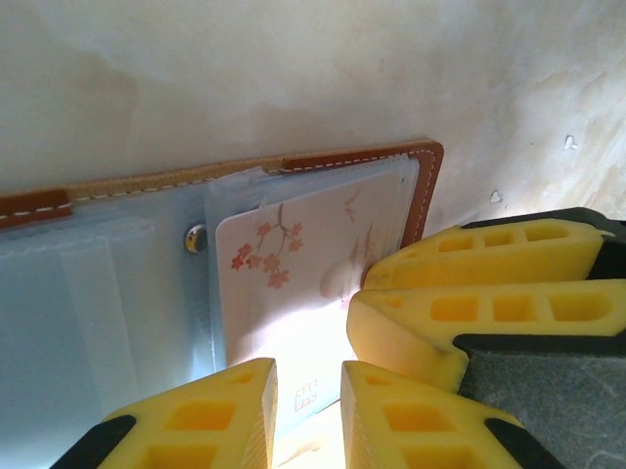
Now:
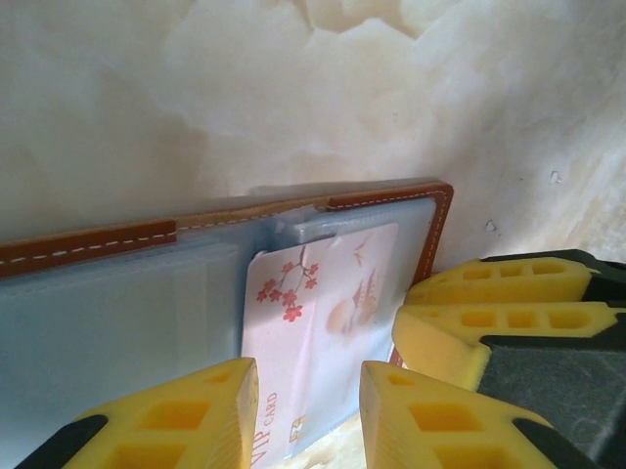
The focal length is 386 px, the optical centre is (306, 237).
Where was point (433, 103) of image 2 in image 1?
[428, 47]
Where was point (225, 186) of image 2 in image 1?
[168, 144]
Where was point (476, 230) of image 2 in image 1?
[480, 200]
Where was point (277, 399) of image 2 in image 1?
hidden
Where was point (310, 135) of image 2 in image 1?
[274, 82]
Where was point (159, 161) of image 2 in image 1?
[75, 111]
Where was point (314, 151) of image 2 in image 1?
[280, 104]
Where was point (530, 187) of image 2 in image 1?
[541, 152]
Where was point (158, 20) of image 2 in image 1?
out of view
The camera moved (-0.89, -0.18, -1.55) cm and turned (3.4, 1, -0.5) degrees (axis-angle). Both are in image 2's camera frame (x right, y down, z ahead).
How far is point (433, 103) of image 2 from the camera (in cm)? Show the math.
Match in image 1: (428, 47)
Lens distortion: small
Without the rotation = (428, 47) rotated by (-3.4, -1, 0.5) degrees = (419, 77)
Disparity in y = 77 − 103 = -26 px
Pixels from centre = 77 − 237 = -160 px
Depth = (focal length × move down − pixels from centre × move ahead) ÷ disparity = (386 × (-0.18) − (-160) × (-1.55)) ÷ (-26) = (-69.48 − 248) ÷ (-26) = -317.48 ÷ (-26) = 12.2 cm
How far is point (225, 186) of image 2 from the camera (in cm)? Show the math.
Match in image 1: (168, 144)
Lens distortion: small
Without the rotation = (168, 144) rotated by (-3.4, -1, 0.5) degrees = (163, 166)
Disparity in x = 163 − 225 = -62 px
Pixels from centre = 163 − 306 = -143 px
Depth = (focal length × move right − pixels from centre × move ahead) ÷ disparity = (386 × (-0.89) − (-143) × (-1.55)) ÷ (-62) = (-343.54 − 221.65) ÷ (-62) = -565.19 ÷ (-62) = 9.1 cm
